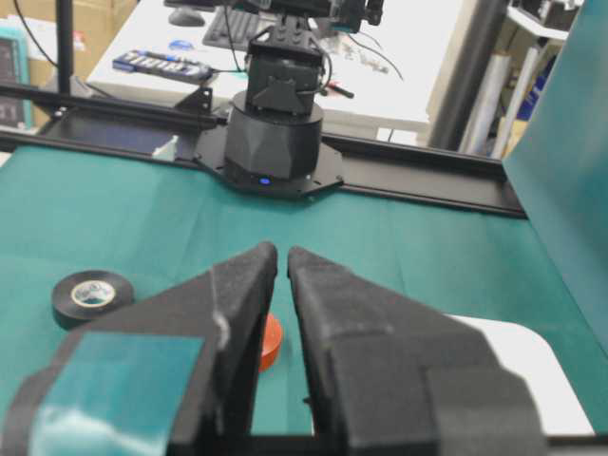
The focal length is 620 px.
1. Looking at this photo, what's the depth of the spot at pixel <23, 359>? (in cm)
49.4
2. Along the camera's depth axis, how much farther is the spot at pixel <186, 107> than the spot at pixel <194, 332>? (in cm)
89.2
3. Please compare the spot at pixel <172, 400> and the spot at pixel <190, 16> and say which is nearer to the camera.
spot at pixel <172, 400>
4. The spot at pixel <425, 230> or the spot at pixel <370, 130>, farther from camera?
spot at pixel <370, 130>
5. Calculate the distance from the spot at pixel <370, 130> to the spot at pixel <190, 16>. (in cm)
64.3
6. Please compute the straight-line distance between the spot at pixel <23, 359> and the spot at pixel <194, 332>. (in cm)
46.0
